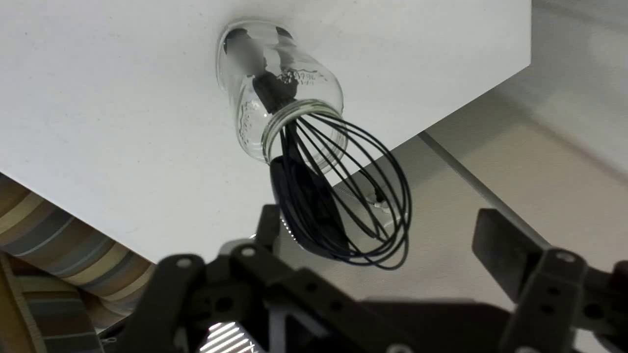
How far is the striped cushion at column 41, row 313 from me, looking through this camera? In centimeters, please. 51.4
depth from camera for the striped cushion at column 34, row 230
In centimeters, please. 47.1
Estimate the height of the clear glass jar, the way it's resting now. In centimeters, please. 17.4
